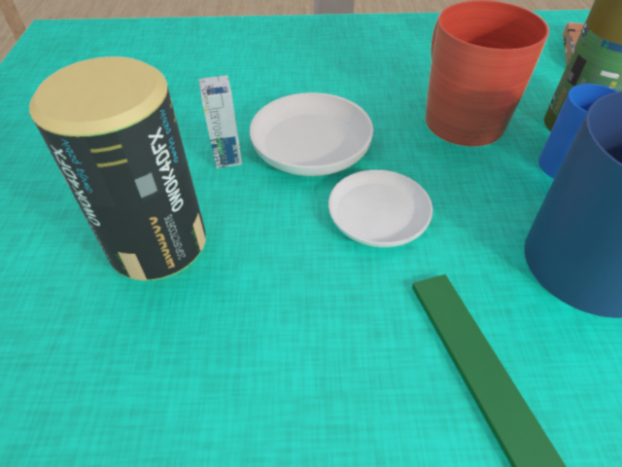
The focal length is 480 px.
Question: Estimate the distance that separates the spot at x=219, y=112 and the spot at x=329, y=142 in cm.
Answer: 9.9

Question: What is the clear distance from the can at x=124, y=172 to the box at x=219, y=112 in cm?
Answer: 5.0

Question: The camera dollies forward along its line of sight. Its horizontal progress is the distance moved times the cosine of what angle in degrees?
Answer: 49

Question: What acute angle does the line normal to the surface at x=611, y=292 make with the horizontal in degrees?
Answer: 1

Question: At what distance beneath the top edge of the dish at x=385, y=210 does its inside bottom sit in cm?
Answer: 0.8

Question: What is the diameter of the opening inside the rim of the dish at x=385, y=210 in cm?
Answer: 7.0

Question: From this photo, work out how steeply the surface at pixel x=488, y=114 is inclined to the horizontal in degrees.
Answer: 86

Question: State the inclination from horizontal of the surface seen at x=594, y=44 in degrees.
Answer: 90

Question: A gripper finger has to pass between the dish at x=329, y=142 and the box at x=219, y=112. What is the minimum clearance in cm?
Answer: 1.0

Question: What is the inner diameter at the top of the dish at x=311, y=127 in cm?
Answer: 9.5

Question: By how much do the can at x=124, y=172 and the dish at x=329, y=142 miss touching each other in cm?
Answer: 6.9

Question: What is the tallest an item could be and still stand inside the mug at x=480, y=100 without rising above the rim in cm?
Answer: 8.4

